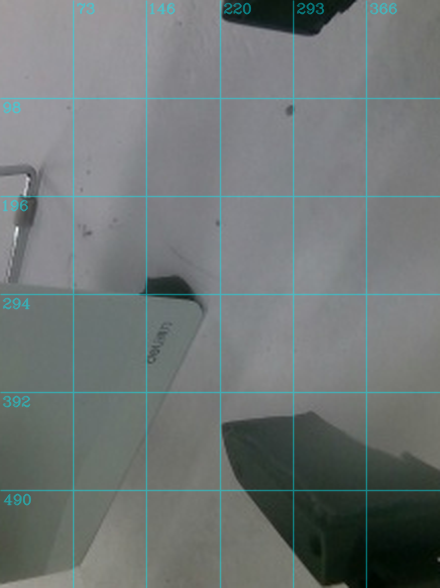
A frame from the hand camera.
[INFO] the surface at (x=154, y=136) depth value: 18 centimeters
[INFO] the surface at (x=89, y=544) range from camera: 26 centimeters
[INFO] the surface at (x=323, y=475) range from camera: 7 centimeters
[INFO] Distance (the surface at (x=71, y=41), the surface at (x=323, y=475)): 22 centimeters
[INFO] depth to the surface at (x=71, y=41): 20 centimeters
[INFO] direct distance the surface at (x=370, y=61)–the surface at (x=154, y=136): 9 centimeters
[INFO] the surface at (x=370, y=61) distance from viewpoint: 11 centimeters
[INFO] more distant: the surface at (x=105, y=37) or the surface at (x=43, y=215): The surface at (x=43, y=215)
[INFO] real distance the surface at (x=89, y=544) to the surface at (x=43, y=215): 19 centimeters
